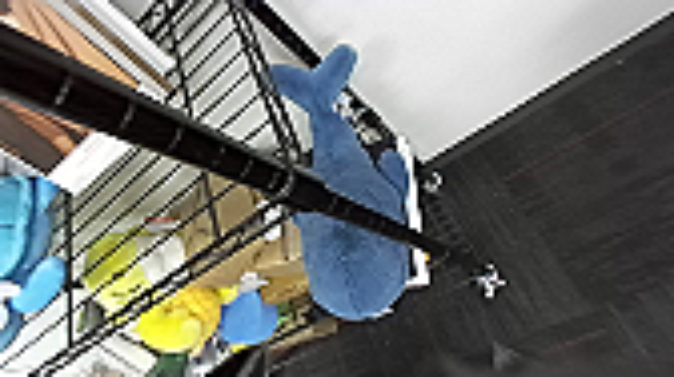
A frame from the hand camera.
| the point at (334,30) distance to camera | 0.651 meters. |
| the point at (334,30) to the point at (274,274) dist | 0.481 meters. |
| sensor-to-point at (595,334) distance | 0.911 meters. |
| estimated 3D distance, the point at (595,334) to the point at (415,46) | 0.874 meters. |
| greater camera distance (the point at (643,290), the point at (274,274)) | The point at (643,290). |
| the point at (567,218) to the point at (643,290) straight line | 0.240 meters. |
